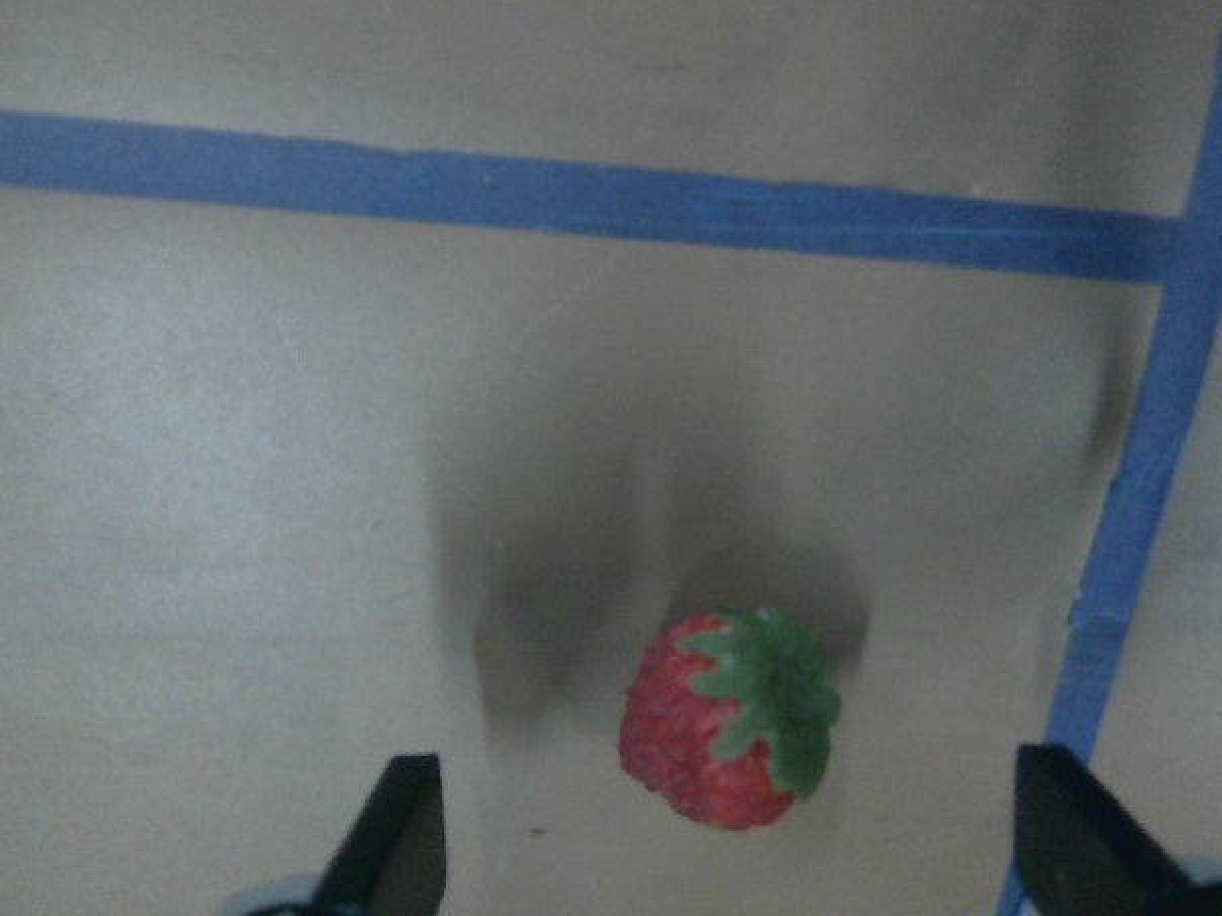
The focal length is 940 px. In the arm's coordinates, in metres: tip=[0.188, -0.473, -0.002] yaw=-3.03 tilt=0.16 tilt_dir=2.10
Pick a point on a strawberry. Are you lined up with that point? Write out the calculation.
Strawberry: at (732, 708)
Spot straight below the gripper: (720, 761)
Error right in the picture ≈ -0.002 m
Error up in the picture ≈ 0.026 m
Picture right, in the arm's axes = (cos(yaw), sin(yaw)) = (cos(-3.03), sin(-3.03)) = (-0.994, -0.111)
Picture up, in the arm's axes = (-sin(yaw), cos(yaw)) = (0.111, -0.994)
Move = error right · picture right + error up · picture up = -0.002 · (-0.994, -0.111) + 0.026 · (0.111, -0.994) = (0.005, -0.026) m
Goal = tip + move = (0.188, -0.473) + (0.005, -0.026) = (0.193, -0.499) m
Length of the move = √(0.005² + (-0.026)²) = 0.026 m
Lined up (within 0.02 m)? 0.026 ≥ 0.02, so no
